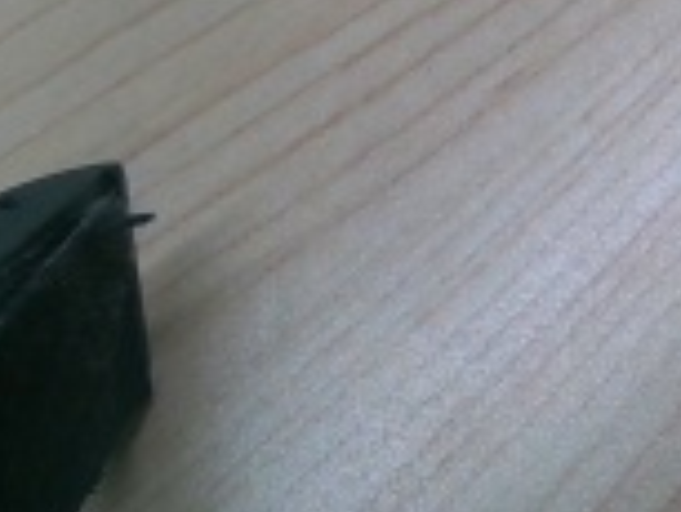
Query: Would you say the spot at [349, 131] or the spot at [131, 242] is farther from the camera?
Result: the spot at [349, 131]
Query: Would you say the spot at [91, 465] or the spot at [149, 135] is farther from the camera?
Result: the spot at [149, 135]
Query: Would you say the spot at [60, 207] or the spot at [327, 69] is farther from the camera?
Result: the spot at [327, 69]
Query: From the camera, how far is the spot at [402, 184]?
Result: 106 millimetres
Query: Q: distance between the spot at [60, 207] and the spot at [349, 131]?
Result: 40 millimetres
